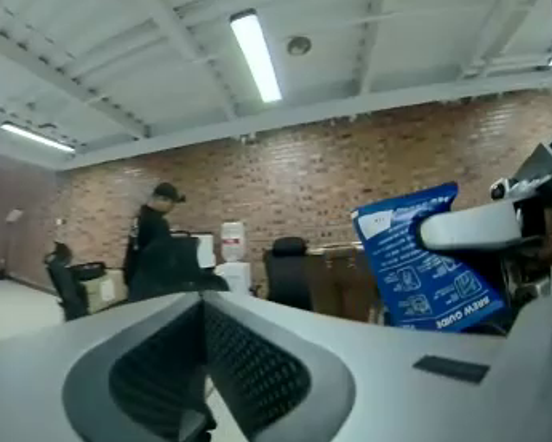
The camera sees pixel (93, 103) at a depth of 333.9 centimetres.
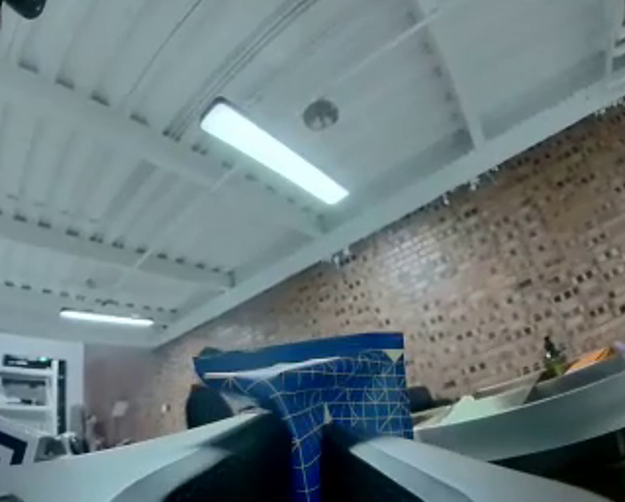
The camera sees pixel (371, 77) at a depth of 260.7 centimetres.
